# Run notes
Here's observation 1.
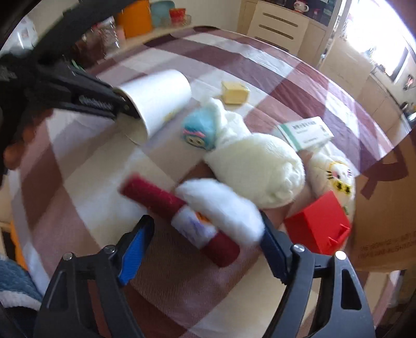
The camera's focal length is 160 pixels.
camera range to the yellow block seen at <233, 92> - 7 inches
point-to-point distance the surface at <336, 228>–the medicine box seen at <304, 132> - 4 inches
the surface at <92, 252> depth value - 5 inches
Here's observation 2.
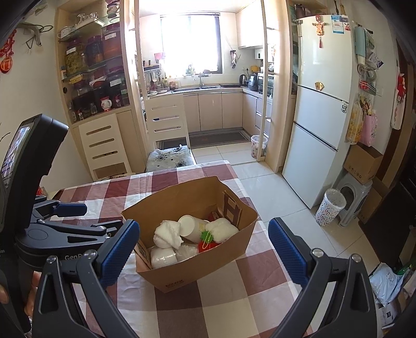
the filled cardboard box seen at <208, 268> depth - 12 inches
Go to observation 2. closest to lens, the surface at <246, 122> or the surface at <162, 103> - the surface at <162, 103>
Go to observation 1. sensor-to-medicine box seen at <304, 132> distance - 6 inches
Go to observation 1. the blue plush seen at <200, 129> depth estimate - 6 inches
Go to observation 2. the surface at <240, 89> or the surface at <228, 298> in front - the surface at <228, 298>
